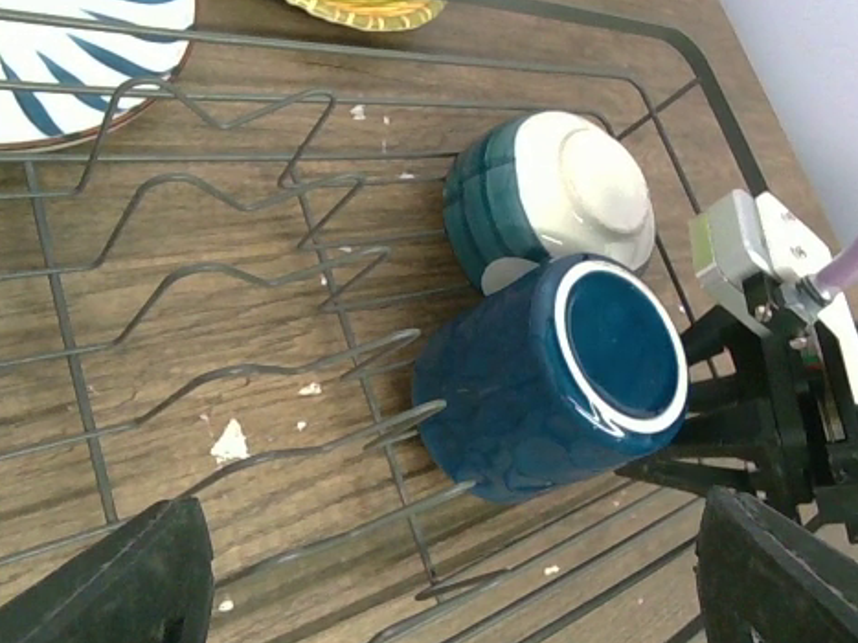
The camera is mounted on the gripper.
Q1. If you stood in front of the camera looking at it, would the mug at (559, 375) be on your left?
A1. Yes.

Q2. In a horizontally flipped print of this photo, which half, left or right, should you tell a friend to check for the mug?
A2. Left.

